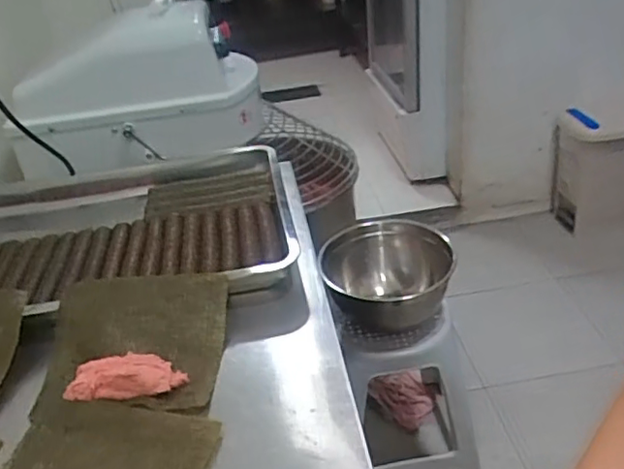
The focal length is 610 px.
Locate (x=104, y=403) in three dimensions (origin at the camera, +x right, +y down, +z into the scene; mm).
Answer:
(-219, 178, 639)

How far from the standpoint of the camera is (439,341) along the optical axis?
120.5cm

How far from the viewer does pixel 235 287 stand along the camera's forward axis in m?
0.78

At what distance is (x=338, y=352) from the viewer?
2.246 feet

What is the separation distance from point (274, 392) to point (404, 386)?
1.07 meters

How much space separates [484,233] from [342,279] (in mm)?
1052

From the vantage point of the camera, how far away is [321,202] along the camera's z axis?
1382mm

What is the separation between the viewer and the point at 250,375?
66.3cm

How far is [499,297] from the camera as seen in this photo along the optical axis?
6.394 ft

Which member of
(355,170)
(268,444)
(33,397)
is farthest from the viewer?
(355,170)

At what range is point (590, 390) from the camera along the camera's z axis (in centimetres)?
162.8

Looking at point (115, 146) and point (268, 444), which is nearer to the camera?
point (268, 444)

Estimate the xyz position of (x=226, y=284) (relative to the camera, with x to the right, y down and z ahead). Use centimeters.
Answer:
(-10.6, 6.2, 74.9)

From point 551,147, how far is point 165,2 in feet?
4.54

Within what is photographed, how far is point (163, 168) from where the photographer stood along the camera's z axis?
3.610 ft

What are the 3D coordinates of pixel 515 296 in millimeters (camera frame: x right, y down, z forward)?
(657, 198, 1954)

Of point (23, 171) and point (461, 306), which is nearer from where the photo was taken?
point (23, 171)

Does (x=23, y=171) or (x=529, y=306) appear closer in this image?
(x=23, y=171)

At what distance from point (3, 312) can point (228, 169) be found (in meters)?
0.45

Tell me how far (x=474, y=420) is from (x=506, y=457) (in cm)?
16.2

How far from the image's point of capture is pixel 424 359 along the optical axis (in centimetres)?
119.5

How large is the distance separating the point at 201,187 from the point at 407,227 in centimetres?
48.0

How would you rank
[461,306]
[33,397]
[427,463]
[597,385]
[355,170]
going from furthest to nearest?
[461,306]
[597,385]
[355,170]
[427,463]
[33,397]
